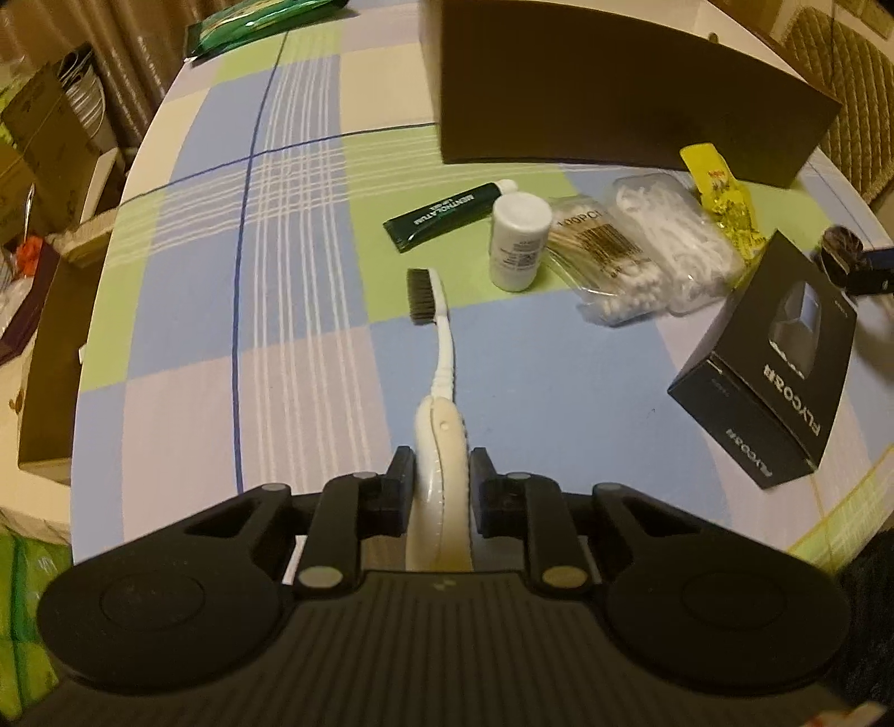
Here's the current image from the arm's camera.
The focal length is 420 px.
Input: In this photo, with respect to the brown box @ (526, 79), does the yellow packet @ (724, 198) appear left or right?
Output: right
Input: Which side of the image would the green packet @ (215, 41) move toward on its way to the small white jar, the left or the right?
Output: right
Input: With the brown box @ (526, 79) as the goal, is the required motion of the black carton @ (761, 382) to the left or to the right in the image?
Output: left
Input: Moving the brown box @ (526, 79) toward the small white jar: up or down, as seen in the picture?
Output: down
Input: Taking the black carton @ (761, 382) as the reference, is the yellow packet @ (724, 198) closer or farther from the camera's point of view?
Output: farther
